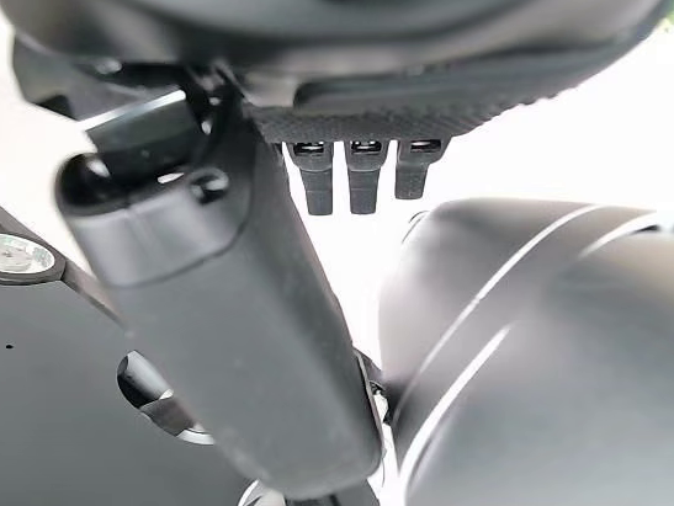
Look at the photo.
distance camera point x=111, y=99
Answer:
0.053 m
Can you tell how far point x=422, y=499 is from the camera?
Answer:
0.097 m
Point x=286, y=440 from point x=652, y=310, distance?
Answer:
0.085 m
What depth would a depth sensor at the camera report for point x=652, y=310?
Answer:
0.083 m
Tell me: point x=489, y=207 or point x=615, y=312, which is nearer the camera?
Answer:
Point x=615, y=312
Distance of point x=286, y=440 from the lens?
Answer:
0.085 m
